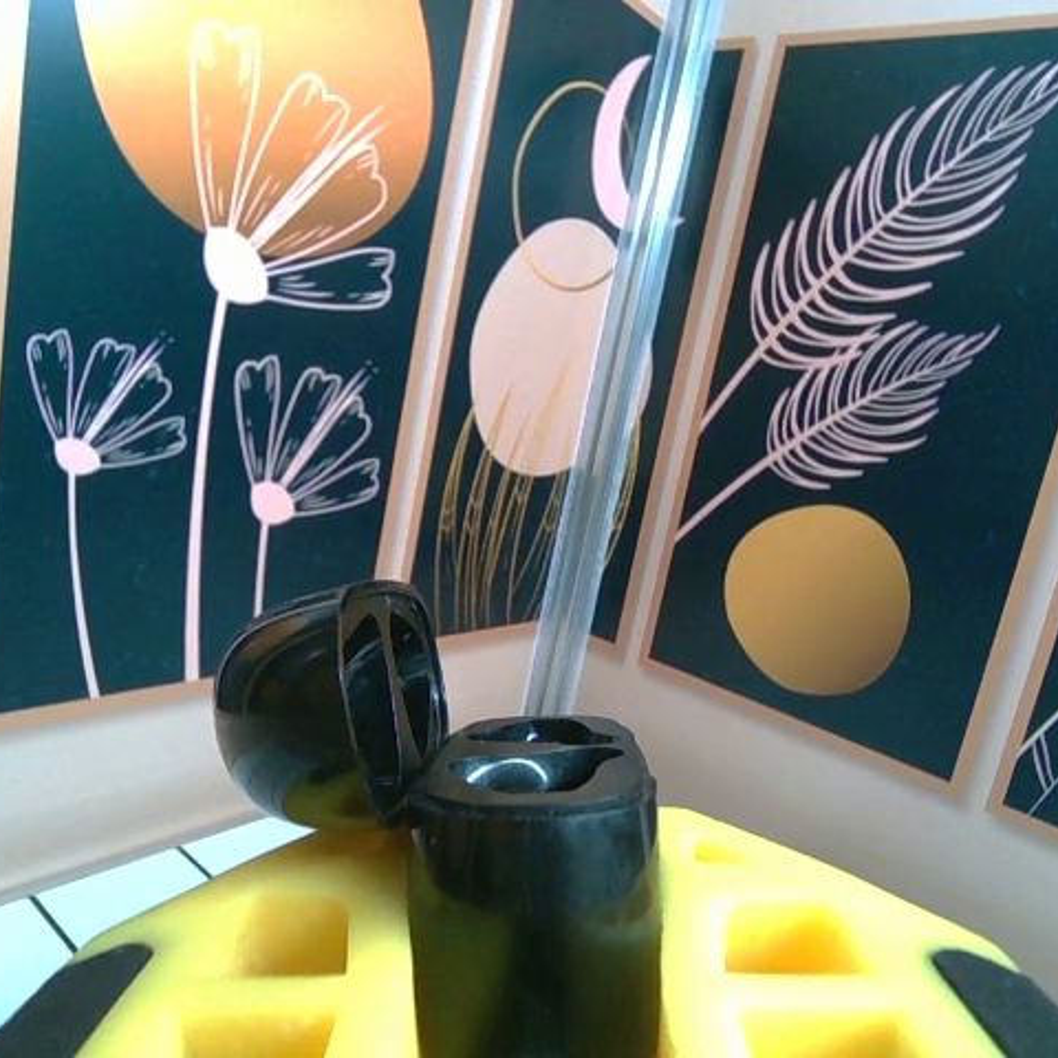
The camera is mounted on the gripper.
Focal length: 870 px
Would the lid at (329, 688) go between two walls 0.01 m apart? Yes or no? no
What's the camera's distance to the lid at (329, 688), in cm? I'd say 7.4 cm.
